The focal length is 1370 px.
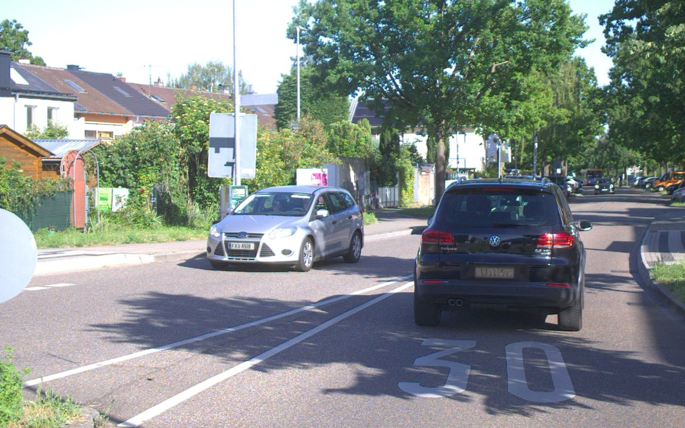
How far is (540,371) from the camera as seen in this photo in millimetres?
11424

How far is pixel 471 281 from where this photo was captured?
14.2 m

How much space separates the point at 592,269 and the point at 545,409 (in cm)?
465

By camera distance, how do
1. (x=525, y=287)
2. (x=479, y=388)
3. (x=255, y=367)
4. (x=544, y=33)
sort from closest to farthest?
(x=479, y=388)
(x=255, y=367)
(x=525, y=287)
(x=544, y=33)

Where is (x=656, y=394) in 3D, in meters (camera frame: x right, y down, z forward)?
(2.38, 1.36, 10.44)

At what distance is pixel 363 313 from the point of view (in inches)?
636

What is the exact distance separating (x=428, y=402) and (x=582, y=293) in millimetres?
4551

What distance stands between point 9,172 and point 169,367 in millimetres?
18136

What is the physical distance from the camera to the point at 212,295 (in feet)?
59.3

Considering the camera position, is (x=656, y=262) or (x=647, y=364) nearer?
(x=647, y=364)

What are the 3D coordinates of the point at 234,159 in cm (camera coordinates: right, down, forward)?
(-309, -154, 3942)

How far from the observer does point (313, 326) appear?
14.7 m

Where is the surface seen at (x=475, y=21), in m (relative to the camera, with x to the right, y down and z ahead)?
(5.84, -8.42, 60.43)

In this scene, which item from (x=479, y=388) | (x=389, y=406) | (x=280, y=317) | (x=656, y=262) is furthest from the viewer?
(x=656, y=262)

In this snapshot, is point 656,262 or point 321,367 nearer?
point 321,367

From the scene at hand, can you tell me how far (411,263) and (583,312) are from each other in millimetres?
10849

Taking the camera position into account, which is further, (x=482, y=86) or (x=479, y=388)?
(x=482, y=86)

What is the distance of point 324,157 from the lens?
157ft

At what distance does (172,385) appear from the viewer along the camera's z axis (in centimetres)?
1026

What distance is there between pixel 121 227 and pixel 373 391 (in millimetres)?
21641

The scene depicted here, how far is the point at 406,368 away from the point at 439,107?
4779cm

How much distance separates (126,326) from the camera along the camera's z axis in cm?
1435

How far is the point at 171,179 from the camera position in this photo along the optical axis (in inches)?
1422
